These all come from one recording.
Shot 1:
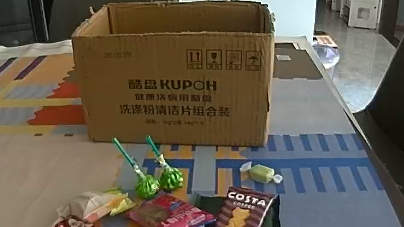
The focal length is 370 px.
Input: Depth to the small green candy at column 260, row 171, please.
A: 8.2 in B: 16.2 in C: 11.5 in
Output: B
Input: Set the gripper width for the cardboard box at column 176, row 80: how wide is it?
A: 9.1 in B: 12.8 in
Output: A
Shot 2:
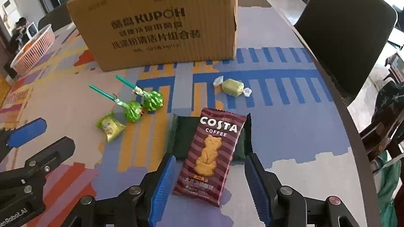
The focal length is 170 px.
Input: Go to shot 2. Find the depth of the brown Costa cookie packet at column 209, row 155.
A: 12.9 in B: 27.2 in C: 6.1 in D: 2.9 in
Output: C
